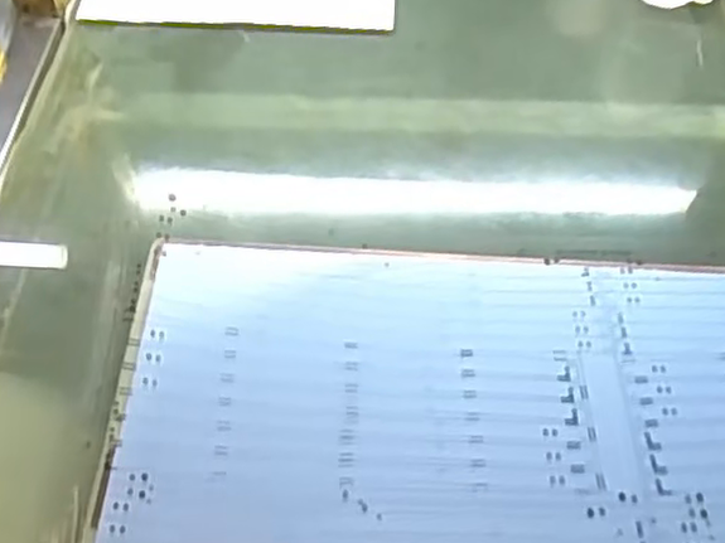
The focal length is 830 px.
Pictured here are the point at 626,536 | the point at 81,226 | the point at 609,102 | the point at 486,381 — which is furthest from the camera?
the point at 609,102

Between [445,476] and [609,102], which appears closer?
[445,476]

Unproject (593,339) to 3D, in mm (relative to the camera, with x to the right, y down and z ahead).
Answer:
(111, 32, 408)

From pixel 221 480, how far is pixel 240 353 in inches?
2.23

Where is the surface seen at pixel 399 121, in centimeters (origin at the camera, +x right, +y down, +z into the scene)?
(2.2, -9.1, 49.8)

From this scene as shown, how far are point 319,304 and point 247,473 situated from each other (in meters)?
0.09

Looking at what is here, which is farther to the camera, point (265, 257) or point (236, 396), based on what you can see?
point (265, 257)

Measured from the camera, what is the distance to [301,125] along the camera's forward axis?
49.5 centimetres

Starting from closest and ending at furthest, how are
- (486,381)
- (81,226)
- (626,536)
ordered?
(626,536) < (486,381) < (81,226)

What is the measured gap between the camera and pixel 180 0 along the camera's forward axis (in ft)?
1.82

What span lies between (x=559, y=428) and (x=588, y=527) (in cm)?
4.4

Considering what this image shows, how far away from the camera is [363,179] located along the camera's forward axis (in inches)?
18.09

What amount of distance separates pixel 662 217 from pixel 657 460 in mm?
143

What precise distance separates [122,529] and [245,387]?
7.7cm

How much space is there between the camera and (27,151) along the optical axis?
0.47 meters

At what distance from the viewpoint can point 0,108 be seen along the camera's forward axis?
49.1 cm

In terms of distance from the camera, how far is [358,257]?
421 mm

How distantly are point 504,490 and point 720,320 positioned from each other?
0.473 ft

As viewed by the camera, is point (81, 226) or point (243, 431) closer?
point (243, 431)

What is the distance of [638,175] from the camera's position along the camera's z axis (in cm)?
47.3

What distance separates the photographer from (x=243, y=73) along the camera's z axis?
518mm

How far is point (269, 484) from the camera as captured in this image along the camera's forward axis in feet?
1.18

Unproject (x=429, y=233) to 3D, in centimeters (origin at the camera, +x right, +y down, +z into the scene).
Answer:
(3.4, -2.0, 43.5)
